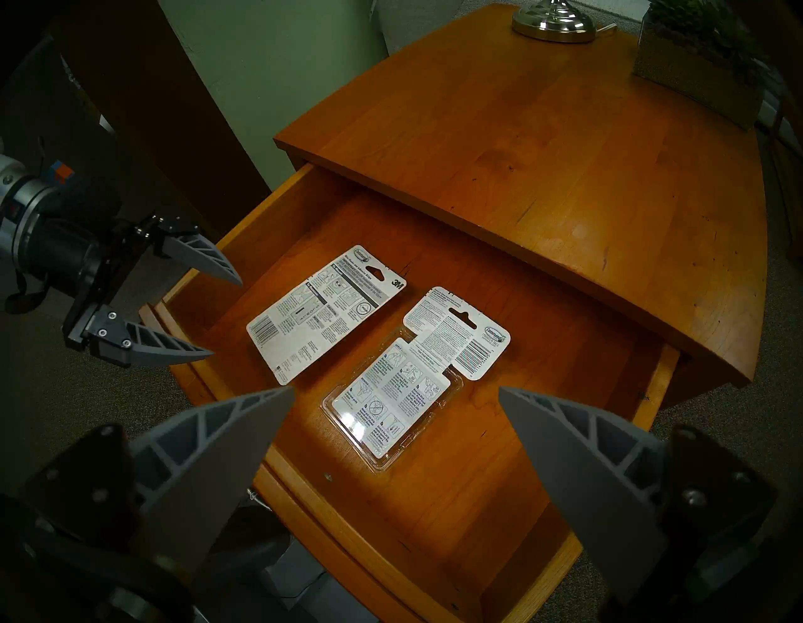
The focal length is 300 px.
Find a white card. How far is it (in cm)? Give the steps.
Location: (311, 319)
Endpoints: (263, 357), (381, 262)
Apparent size = √((381 − 263)² + (357 − 262)²) = 151 px
Physical size ≈ 17.1 cm
Distance = focal length × physical size / apparent size = 300 × 17.1 / 151 = 34.0 cm
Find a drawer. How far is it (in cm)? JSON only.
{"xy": [455, 535], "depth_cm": 24.1}
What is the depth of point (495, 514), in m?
0.243
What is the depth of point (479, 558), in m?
0.228
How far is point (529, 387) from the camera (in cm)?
28.7
